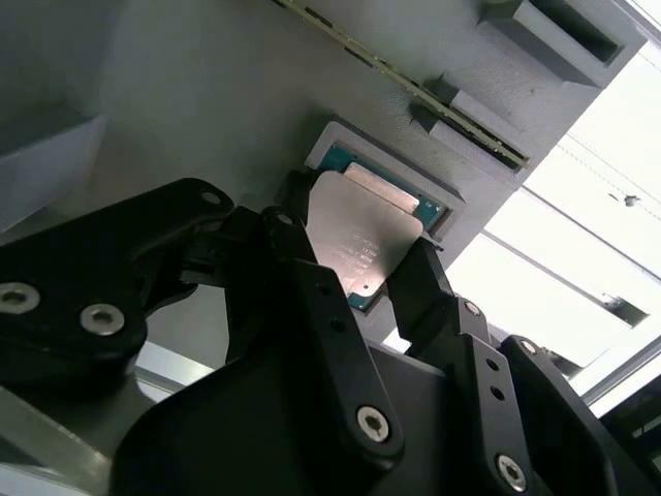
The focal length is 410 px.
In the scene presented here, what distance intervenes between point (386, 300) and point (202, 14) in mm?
118

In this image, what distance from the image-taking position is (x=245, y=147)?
0.484 ft

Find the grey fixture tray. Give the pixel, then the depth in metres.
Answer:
(207, 103), 0.140 metres

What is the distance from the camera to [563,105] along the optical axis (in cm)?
13.9

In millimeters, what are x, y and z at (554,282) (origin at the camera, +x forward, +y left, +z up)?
(182, -101, -16)

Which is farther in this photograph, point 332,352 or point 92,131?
point 92,131

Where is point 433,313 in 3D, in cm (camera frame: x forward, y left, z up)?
(12.6, -3.2, -2.1)

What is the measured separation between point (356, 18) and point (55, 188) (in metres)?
0.11

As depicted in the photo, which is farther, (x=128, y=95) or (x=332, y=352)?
(x=128, y=95)

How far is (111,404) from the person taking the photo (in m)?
0.06

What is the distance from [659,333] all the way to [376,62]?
7.38 inches

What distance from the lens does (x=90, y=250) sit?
74 millimetres

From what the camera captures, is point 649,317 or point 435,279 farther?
point 649,317

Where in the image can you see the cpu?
(364, 222)

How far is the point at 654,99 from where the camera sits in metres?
0.14

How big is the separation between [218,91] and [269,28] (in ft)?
0.09

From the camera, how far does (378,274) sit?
15.2 cm

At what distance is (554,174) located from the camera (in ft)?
0.52

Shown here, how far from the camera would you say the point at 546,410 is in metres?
0.10
